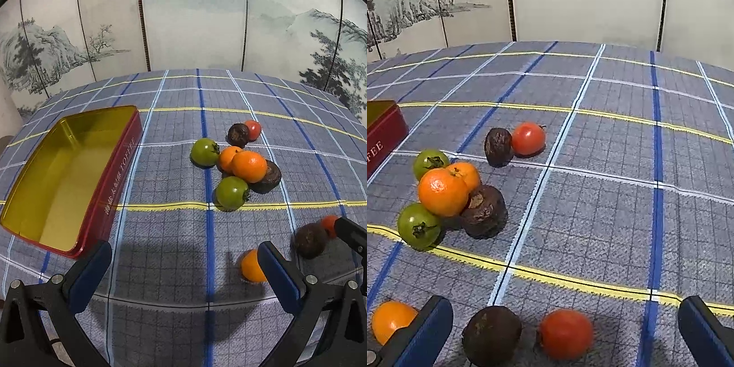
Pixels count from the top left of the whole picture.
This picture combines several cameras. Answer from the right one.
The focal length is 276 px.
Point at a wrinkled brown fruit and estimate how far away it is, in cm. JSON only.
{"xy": [484, 211], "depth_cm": 19.1}
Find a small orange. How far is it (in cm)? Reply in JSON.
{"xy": [393, 321], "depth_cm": 14.0}
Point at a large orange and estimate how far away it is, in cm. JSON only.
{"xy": [443, 191], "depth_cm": 17.9}
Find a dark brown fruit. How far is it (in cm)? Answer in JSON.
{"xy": [492, 335], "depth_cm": 13.9}
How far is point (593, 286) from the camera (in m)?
0.186
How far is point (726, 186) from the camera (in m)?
0.244
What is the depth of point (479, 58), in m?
0.474
